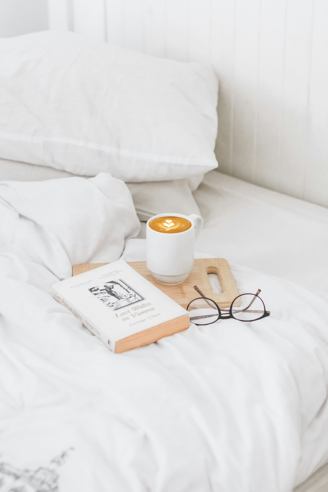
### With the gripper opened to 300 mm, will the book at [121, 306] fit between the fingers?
yep

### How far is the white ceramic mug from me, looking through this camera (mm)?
1130 mm

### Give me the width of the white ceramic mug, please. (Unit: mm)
82 mm

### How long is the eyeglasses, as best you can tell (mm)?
131 mm

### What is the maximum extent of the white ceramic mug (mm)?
119 mm

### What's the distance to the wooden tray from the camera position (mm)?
1180 mm

